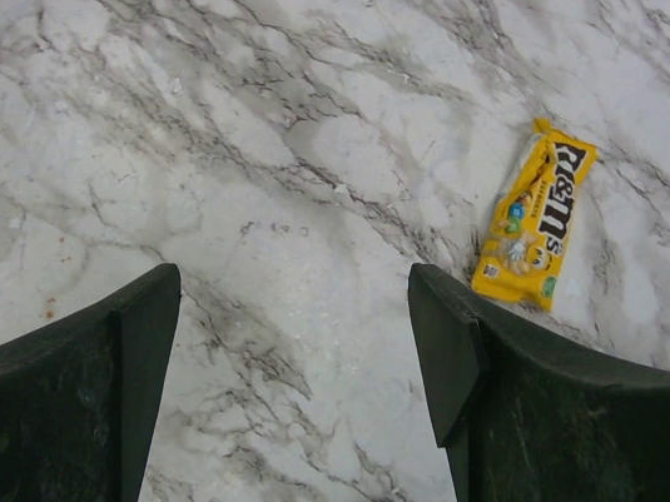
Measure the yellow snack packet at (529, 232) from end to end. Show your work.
Physical size ≈ 12.4 cm
Endpoints: (509, 301), (560, 132)
Apparent size = √((560 − 509)² + (301 − 132)²) = 177 px
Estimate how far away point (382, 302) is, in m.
0.316
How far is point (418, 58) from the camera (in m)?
0.342
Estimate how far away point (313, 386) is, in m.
0.301
